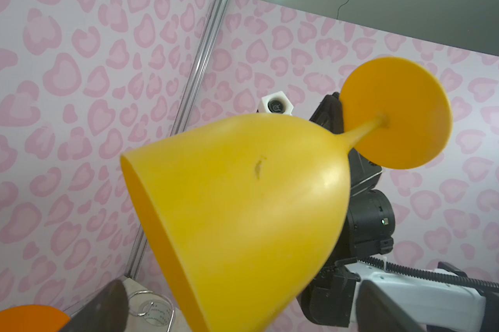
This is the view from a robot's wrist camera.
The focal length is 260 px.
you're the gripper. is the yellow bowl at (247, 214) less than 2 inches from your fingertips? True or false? True
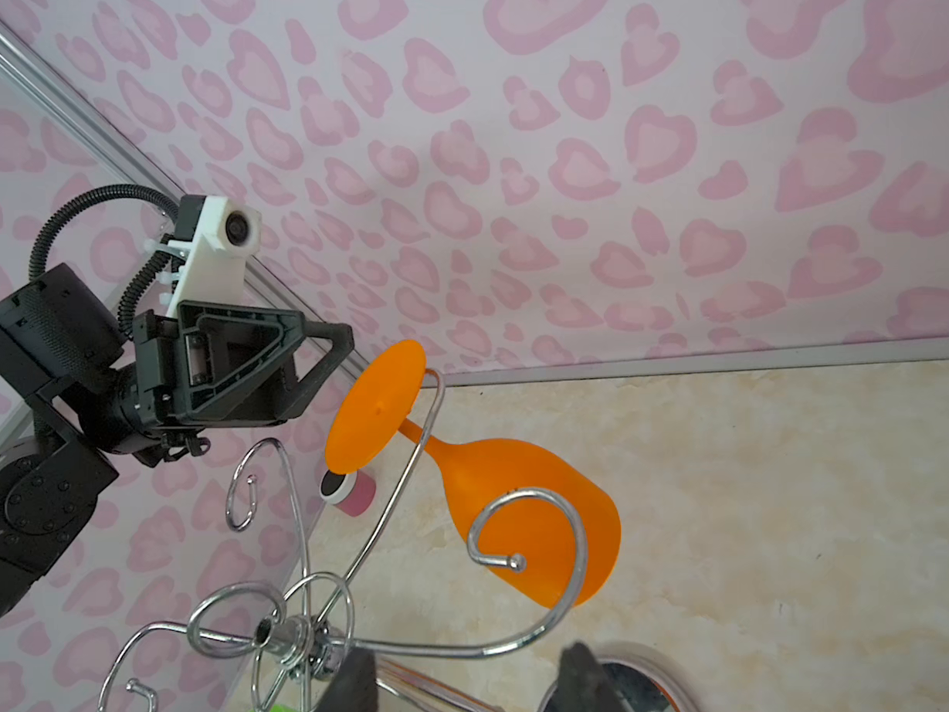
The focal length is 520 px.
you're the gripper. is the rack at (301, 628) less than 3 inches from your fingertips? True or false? False
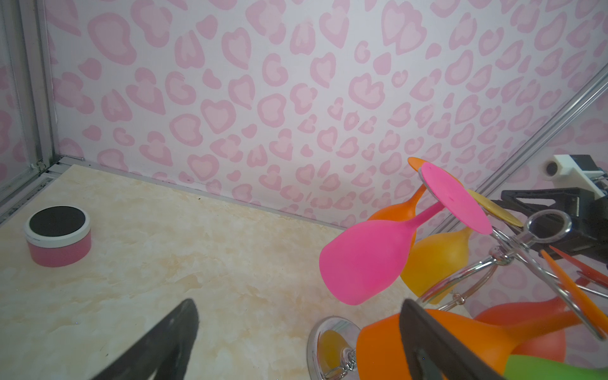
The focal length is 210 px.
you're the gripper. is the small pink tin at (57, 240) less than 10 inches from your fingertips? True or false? False
